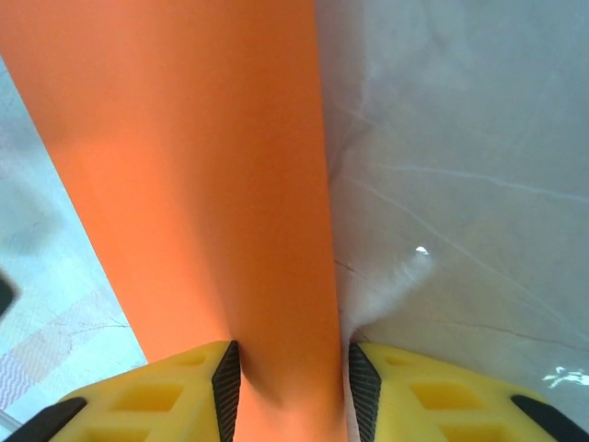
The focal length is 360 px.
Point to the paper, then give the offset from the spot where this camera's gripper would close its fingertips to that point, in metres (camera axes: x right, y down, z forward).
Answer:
(202, 184), offset (-0.020, -0.043, -0.014)

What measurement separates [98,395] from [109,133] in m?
0.060

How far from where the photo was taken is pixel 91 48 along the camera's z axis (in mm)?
78

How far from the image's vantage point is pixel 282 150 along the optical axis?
6.5 centimetres

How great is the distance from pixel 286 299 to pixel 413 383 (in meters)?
0.030

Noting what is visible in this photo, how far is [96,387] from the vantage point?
0.223ft

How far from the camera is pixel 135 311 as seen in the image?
0.136m

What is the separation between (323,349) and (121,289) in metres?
0.085

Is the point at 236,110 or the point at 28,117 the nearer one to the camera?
the point at 236,110

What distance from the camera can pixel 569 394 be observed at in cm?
6.9

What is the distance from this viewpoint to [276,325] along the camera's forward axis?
0.276 ft

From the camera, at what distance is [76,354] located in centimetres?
20.7

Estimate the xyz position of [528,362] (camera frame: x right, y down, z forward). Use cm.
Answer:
(4.6, 2.7, 7.0)

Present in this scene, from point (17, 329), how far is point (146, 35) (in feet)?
0.841

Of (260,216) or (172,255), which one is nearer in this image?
(260,216)

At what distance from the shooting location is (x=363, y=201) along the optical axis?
0.226ft

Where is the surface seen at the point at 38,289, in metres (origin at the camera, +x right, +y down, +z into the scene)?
(-0.128, 0.034, 0.182)

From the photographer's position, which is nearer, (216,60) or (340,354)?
(216,60)
